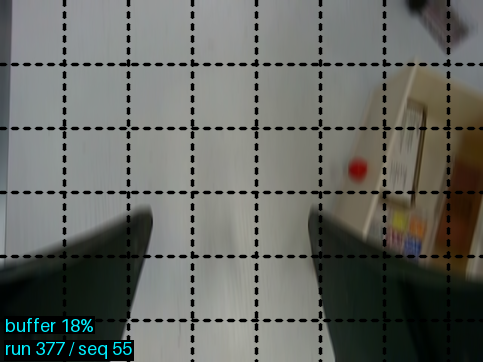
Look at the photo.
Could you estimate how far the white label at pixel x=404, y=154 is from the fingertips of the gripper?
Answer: Around 245mm, I'd say.
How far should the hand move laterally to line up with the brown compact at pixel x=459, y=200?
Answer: 259mm to the right, roughly.
